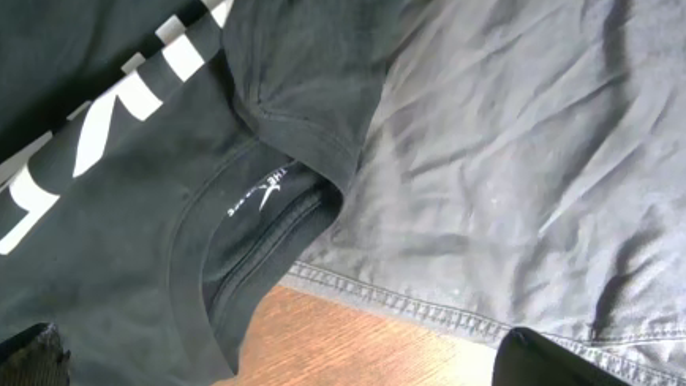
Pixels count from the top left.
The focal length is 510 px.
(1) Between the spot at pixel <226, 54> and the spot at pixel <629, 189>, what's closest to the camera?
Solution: The spot at pixel <226, 54>.
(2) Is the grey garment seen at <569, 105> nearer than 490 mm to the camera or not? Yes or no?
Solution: Yes.
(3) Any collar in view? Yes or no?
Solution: Yes.
